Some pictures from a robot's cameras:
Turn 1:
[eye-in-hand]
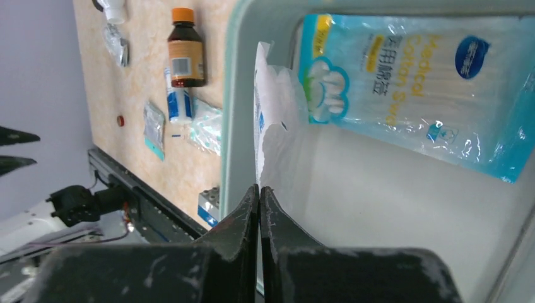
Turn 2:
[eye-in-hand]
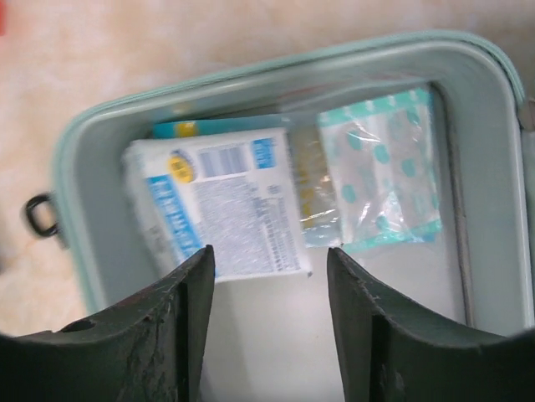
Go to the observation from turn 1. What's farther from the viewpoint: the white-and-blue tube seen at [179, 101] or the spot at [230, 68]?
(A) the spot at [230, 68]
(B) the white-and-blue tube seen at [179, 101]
B
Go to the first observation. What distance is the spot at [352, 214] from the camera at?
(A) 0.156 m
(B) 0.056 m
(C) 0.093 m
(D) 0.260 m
D
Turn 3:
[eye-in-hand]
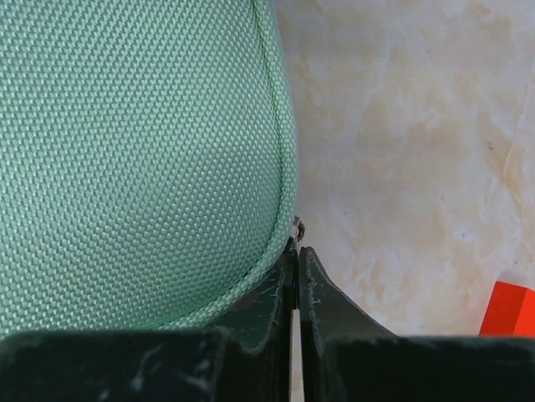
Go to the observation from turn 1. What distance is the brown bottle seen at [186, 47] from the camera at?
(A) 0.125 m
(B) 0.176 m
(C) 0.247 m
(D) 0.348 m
D
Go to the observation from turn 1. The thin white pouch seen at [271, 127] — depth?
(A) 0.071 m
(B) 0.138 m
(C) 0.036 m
B
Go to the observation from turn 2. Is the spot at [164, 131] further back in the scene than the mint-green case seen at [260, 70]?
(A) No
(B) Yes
B
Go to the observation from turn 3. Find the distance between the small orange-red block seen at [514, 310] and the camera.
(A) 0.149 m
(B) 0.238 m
B
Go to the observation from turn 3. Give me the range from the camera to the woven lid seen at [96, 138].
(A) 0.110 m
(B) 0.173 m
A
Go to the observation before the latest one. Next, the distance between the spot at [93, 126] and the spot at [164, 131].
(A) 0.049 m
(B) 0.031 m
A
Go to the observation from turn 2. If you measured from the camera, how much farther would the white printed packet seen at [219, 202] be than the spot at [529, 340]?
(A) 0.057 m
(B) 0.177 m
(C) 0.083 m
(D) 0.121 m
B
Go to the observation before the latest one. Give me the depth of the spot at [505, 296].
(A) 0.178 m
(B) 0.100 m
A
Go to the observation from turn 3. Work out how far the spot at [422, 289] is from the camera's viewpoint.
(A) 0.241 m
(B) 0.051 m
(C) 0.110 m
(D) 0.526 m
A
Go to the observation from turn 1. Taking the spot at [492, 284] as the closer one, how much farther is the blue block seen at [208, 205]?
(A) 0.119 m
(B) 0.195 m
B
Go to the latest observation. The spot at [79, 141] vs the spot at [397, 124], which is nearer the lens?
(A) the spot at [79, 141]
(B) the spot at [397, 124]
A
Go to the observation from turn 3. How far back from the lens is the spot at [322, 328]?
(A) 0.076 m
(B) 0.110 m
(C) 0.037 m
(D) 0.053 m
A
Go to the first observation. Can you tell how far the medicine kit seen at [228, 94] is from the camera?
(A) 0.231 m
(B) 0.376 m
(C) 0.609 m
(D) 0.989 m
A
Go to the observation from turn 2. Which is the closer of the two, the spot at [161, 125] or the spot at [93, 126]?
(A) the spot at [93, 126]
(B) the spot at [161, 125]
A
